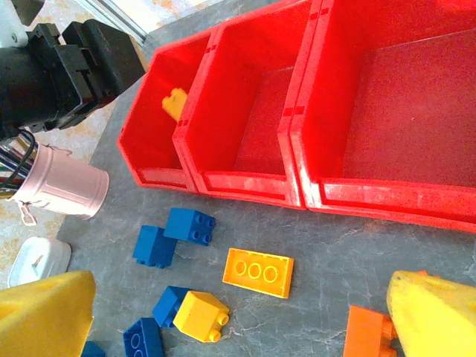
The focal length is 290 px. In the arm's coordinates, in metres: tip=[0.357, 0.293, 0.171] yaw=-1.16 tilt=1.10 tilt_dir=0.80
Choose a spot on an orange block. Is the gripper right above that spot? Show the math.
Orange block: pixel (370, 330)
Going straight down, the gripper lands at: (358, 310)
Error right in the picture ~ 0.005 m
Error up in the picture ~ -0.011 m
Picture right, in the arm's axes = (cos(yaw), sin(yaw)) = (cos(-1.16), sin(-1.16)) = (0.399, -0.917)
Picture up, in the arm's axes = (-sin(yaw), cos(yaw)) = (0.917, 0.399)
Move = error right * picture right + error up * picture up = 0.005 * (0.399, -0.917) + (-0.011) * (0.917, 0.399) = (-0.008, -0.009) m
New position = tip + move = (0.357, 0.293) + (-0.008, -0.009) = (0.349, 0.284) m
Distance to move = sqrt((-0.008)**2 + (-0.009)**2) = 0.012 m
Lined up (within 0.02 m)? 0.012 < 0.02, so yes
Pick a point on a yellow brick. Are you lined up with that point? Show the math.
Yellow brick: pixel (201, 319)
Going straight down, the gripper lands at: (358, 310)
Error right in the picture ~ -0.137 m
Error up in the picture ~ 0.000 m
Picture right, in the arm's axes = (cos(yaw), sin(yaw)) = (cos(-1.16), sin(-1.16)) = (0.399, -0.917)
Picture up, in the arm's axes = (-sin(yaw), cos(yaw)) = (0.917, 0.399)
Move = error right * picture right + error up * picture up = -0.137 * (0.399, -0.917) + 0.000 * (0.917, 0.399) = (-0.055, 0.126) m
New position = tip + move = (0.357, 0.293) + (-0.055, 0.126) = (0.302, 0.419) m
Distance to move = sqrt((-0.055)**2 + 0.126**2) = 0.137 m
Lined up (within 0.02 m)? 0.137 >= 0.02, so no
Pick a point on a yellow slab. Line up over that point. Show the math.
Yellow slab: pixel (263, 273)
Going straight down, the gripper lands at: (358, 310)
Error right in the picture ~ -0.078 m
Error up in the picture ~ 0.034 m
Picture right, in the arm's axes = (cos(yaw), sin(yaw)) = (cos(-1.16), sin(-1.16)) = (0.399, -0.917)
Picture up, in the arm's axes = (-sin(yaw), cos(yaw)) = (0.917, 0.399)
Move = error right * picture right + error up * picture up = -0.078 * (0.399, -0.917) + 0.034 * (0.917, 0.399) = (0.000, 0.085) m
New position = tip + move = (0.357, 0.293) + (0.000, 0.085) = (0.357, 0.378) m
Distance to move = sqrt(0.000**2 + 0.085**2) = 0.085 m
Lined up before moving (within 0.02 m)? 0.085 >= 0.02, so no
